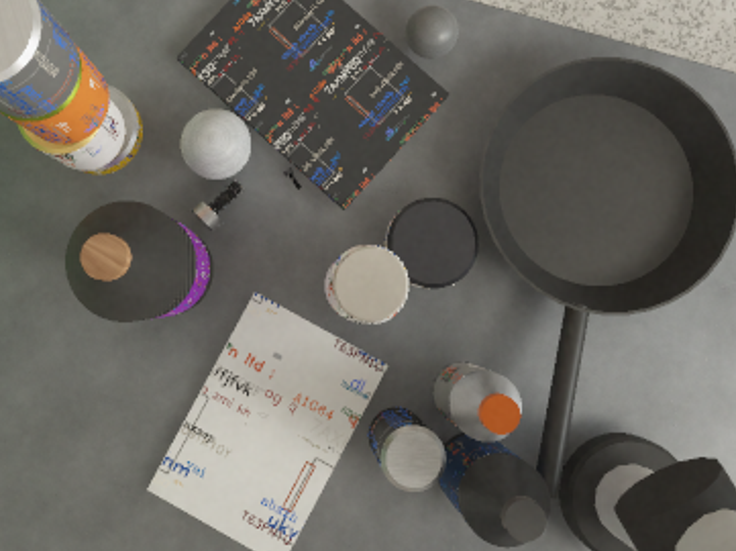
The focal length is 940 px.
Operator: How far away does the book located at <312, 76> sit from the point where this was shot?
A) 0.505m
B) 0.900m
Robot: B
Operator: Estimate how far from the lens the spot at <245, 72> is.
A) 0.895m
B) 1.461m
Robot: A
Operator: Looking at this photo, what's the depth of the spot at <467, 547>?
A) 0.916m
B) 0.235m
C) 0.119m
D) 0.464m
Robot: A
